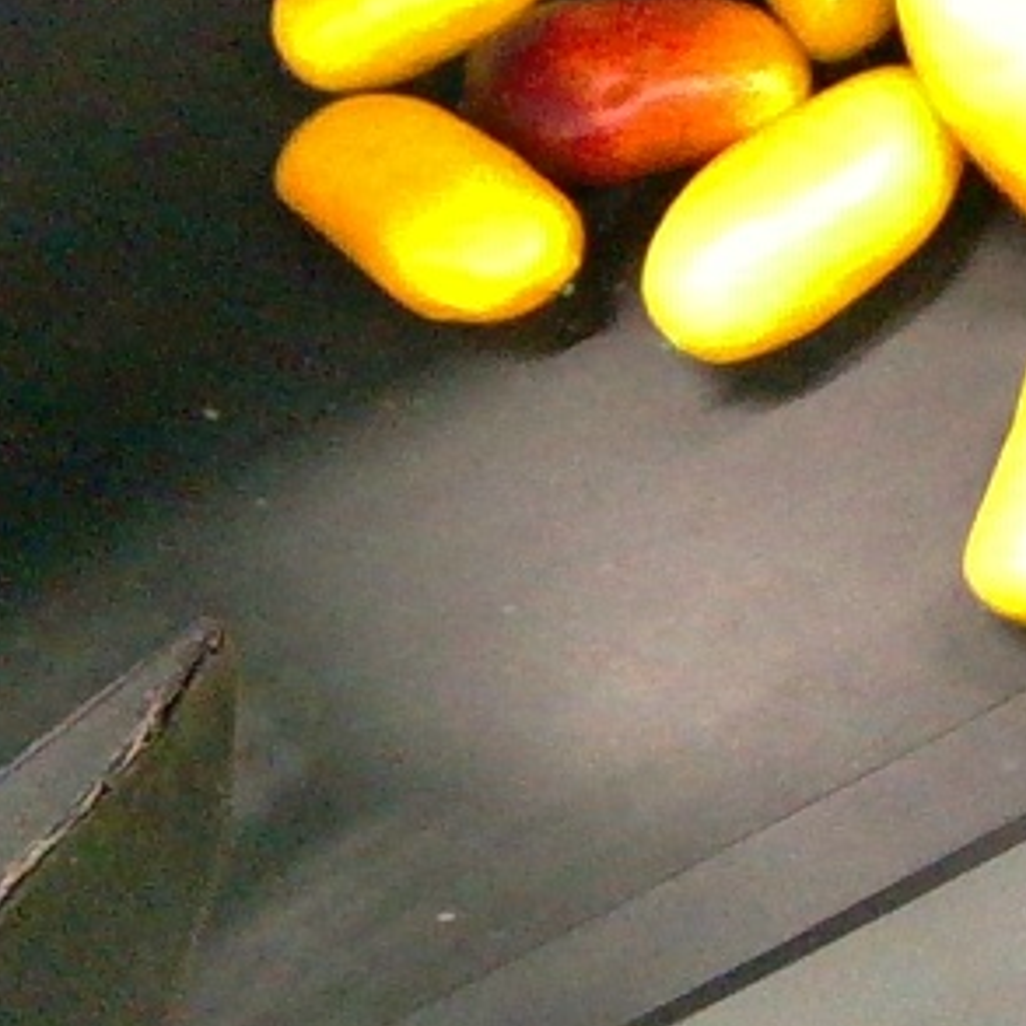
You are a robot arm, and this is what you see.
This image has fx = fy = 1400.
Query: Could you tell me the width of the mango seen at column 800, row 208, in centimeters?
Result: Something like 6.0 centimeters.
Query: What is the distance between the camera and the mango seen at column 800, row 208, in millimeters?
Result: I'd estimate 398 millimeters.
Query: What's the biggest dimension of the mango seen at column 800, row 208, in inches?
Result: It's 4.0 inches long.
